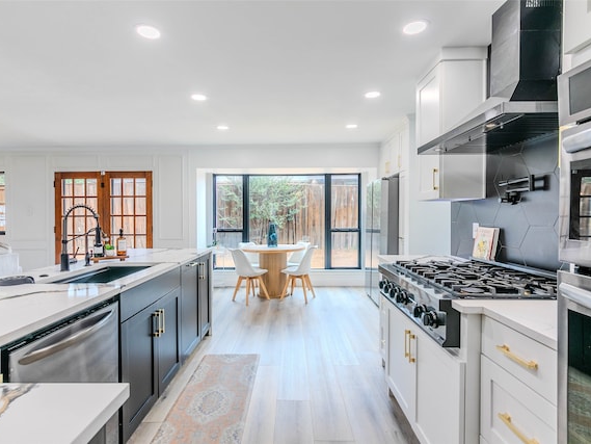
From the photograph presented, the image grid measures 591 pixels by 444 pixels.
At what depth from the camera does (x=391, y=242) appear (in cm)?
430

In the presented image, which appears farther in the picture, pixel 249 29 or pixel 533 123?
pixel 249 29

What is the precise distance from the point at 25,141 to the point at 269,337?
479 centimetres

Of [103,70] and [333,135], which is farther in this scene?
[333,135]

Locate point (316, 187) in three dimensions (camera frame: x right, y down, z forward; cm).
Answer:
(38, -63, 608)

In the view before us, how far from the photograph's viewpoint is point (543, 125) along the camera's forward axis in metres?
1.63

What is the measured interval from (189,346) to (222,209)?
3.57 metres

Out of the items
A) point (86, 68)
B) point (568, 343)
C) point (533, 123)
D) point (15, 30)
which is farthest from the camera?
point (86, 68)

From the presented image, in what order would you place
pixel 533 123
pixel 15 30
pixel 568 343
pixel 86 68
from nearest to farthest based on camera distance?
1. pixel 568 343
2. pixel 533 123
3. pixel 15 30
4. pixel 86 68

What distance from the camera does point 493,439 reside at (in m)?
1.22

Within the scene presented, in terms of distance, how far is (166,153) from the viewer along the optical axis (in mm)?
5360

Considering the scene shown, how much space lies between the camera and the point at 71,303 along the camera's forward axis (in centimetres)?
135

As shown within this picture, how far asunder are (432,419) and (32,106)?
4.38m

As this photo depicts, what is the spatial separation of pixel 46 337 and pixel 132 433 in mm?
1006

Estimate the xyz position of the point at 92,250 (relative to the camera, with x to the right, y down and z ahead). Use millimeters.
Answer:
(-1589, 220, 2550)

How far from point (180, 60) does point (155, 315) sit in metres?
1.82

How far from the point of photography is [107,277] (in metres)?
2.43

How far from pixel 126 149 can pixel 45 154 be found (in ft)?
4.50

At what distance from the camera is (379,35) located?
2121mm

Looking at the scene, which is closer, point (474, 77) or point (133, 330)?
point (133, 330)

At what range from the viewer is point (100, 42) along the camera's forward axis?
214 cm

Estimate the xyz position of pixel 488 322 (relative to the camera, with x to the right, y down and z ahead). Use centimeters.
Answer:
(72, 38, 127)

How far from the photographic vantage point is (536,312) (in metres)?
1.21
